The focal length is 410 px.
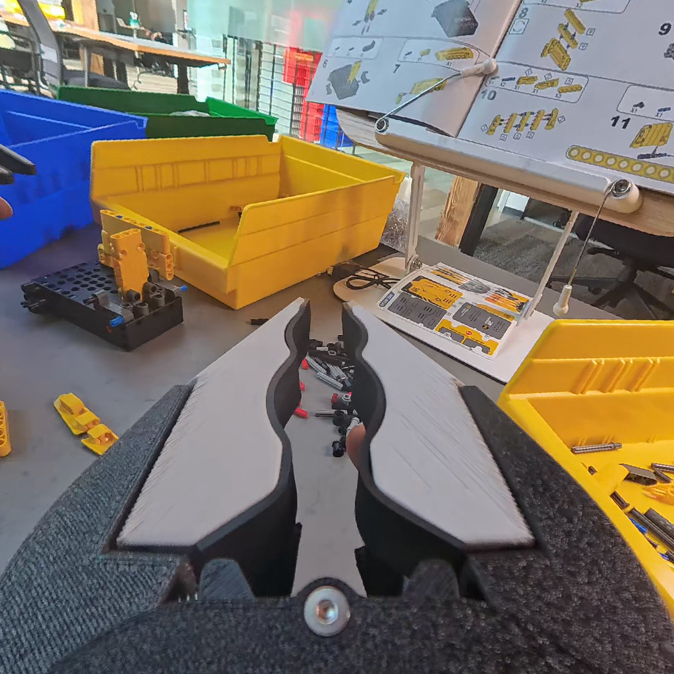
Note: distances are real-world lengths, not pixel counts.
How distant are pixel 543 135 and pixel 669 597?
11.50 inches

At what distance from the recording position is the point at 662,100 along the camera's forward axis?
0.910 ft

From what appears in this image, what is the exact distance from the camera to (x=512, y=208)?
3.73 m

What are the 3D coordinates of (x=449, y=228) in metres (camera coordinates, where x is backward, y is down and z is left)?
(-2.702, -0.701, -0.729)

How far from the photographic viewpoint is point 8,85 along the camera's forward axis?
222.6cm

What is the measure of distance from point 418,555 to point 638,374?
0.28 meters

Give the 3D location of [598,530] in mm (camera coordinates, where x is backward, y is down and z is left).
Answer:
(-65, 31, -42)

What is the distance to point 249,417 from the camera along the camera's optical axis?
86 millimetres

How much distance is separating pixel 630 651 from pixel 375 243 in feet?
1.75

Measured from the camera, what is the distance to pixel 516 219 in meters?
3.57

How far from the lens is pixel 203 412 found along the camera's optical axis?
0.283ft

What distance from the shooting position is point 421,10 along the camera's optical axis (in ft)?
1.15

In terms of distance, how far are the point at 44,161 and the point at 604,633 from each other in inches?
19.60

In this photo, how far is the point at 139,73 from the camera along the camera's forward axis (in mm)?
3891

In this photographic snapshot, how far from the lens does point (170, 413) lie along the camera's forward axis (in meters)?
0.09

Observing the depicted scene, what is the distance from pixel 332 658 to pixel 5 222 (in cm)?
45.2

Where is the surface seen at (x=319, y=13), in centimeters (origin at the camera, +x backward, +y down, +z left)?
(-449.9, -347.2, 19.0)
